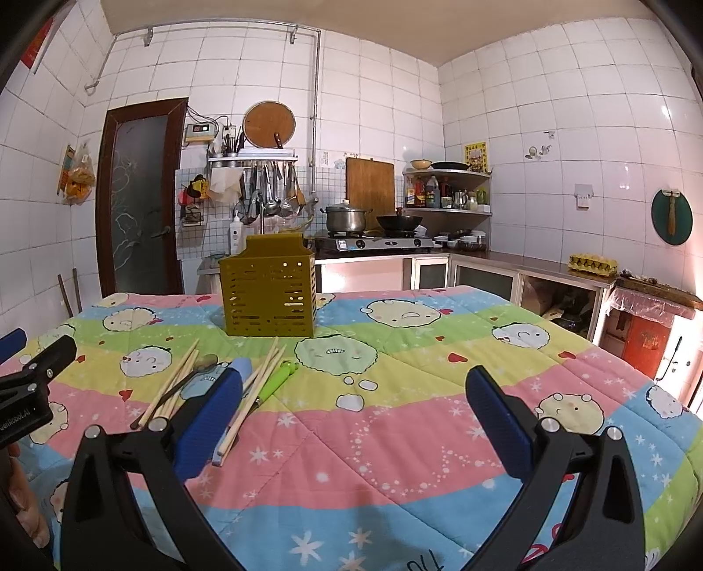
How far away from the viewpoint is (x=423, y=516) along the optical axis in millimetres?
127

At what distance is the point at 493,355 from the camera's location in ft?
1.081

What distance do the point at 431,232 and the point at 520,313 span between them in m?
2.006

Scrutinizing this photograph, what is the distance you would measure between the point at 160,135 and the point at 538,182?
8.774 ft

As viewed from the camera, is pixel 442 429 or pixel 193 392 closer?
pixel 442 429

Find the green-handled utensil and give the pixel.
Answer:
(277, 380)

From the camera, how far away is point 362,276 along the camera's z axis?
1539 millimetres

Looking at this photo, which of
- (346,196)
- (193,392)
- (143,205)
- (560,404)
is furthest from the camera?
(346,196)

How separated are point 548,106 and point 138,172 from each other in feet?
9.573

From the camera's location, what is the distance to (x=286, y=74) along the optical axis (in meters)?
1.506

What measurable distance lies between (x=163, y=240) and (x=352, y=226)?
1.238 meters

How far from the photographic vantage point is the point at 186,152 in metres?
1.354

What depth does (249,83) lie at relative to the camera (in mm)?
1408

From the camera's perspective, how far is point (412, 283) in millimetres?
1662

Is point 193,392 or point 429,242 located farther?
point 429,242

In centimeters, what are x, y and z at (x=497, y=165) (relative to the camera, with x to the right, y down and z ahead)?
(118.7, -101.0, 183.1)

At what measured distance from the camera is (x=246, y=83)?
140.1 cm

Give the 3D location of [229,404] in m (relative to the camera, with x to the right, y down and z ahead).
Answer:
(-0.047, 0.045, 0.090)
